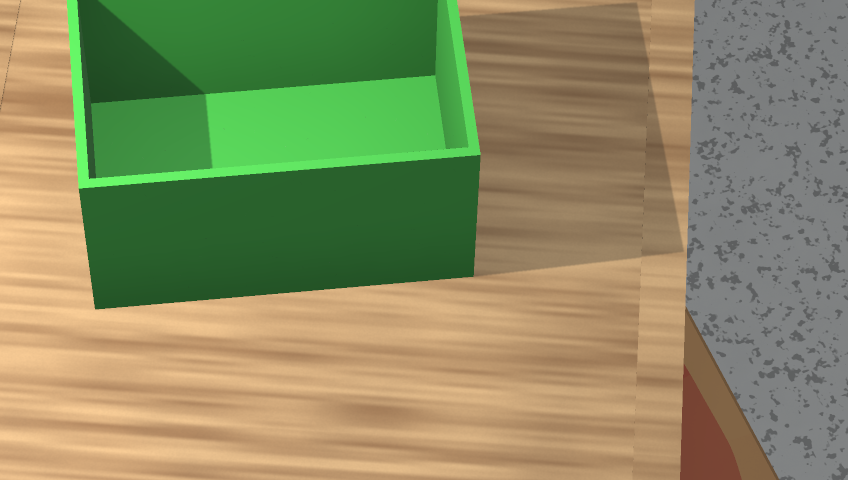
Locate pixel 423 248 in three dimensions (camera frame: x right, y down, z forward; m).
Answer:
(0.000, 0.003, 1.030)

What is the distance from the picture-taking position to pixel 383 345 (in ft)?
3.39

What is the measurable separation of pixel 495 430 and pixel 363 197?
90 mm

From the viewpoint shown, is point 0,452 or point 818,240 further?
point 818,240

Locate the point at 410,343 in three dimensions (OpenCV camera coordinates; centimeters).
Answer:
(-0.5, 3.5, 103.3)

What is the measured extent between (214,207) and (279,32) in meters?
0.09

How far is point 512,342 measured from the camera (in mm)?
1034

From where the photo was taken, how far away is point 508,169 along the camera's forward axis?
107.4 centimetres

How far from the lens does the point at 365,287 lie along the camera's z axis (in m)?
1.04

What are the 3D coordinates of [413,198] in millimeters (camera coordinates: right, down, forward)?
(-3, -14, 1004)

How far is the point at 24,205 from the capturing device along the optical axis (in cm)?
106.1

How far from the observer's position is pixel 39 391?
102.0 centimetres

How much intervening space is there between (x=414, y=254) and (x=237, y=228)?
0.211 feet

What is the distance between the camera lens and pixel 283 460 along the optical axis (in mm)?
1007

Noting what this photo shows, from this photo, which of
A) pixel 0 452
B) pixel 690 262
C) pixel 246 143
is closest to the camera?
pixel 0 452

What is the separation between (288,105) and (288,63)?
0.02 meters

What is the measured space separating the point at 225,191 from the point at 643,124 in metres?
0.17

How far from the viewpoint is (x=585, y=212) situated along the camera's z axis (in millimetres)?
1064

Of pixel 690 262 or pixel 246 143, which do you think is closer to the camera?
pixel 246 143

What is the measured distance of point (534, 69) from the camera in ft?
3.60

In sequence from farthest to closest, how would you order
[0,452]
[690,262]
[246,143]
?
1. [690,262]
2. [246,143]
3. [0,452]

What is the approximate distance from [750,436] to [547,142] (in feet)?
0.97
